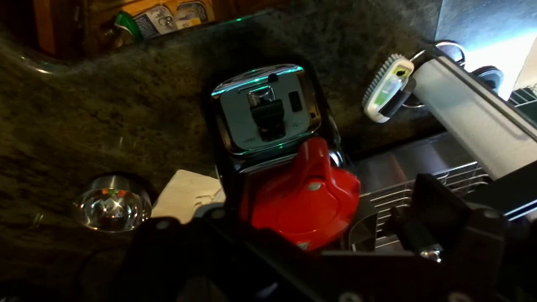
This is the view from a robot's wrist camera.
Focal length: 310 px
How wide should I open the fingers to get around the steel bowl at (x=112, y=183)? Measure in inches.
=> Maybe 4.7 inches.
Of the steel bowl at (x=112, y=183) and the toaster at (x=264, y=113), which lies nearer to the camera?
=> The toaster.
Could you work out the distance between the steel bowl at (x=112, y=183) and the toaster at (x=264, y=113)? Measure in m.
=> They're about 0.324 meters apart.
